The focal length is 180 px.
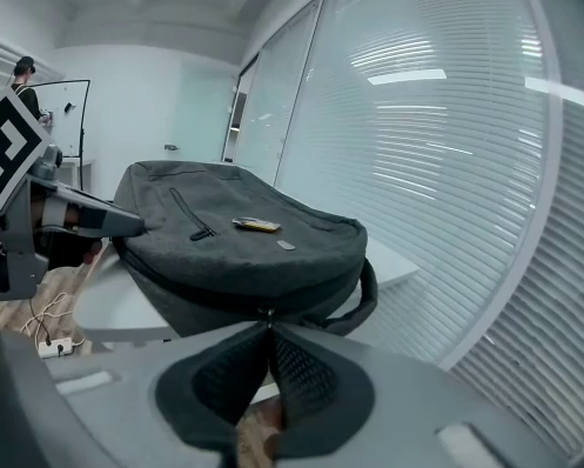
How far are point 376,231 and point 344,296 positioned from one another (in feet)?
1.528

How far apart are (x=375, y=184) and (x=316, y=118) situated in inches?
19.57

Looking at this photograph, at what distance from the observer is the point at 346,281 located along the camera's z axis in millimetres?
160

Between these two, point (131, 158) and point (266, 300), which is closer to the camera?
point (266, 300)

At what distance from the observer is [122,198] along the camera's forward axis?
0.635 feet

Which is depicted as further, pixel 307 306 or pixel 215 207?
pixel 215 207

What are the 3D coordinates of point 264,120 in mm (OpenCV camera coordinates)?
(-202, -924, 1292)

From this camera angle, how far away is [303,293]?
5.14 inches

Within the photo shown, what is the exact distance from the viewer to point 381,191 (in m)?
0.552

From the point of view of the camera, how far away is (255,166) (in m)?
1.386

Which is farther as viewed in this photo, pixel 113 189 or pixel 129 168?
pixel 113 189

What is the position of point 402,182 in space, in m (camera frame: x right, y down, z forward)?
(0.336, -0.153, 0.492)

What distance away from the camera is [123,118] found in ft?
5.430

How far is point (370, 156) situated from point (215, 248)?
60.8cm

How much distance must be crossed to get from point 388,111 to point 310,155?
0.410m

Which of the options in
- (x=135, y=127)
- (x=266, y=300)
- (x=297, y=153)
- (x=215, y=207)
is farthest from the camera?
(x=135, y=127)

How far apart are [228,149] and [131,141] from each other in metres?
1.560

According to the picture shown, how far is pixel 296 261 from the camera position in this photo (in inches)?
4.90

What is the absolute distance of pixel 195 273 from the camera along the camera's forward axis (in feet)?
0.337

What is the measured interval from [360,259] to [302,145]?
2.847 ft

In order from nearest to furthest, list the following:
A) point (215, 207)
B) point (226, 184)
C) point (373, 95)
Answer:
1. point (215, 207)
2. point (226, 184)
3. point (373, 95)

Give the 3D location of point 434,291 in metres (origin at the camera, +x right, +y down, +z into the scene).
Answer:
(0.380, 0.148, 0.401)

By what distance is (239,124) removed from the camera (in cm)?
254.4
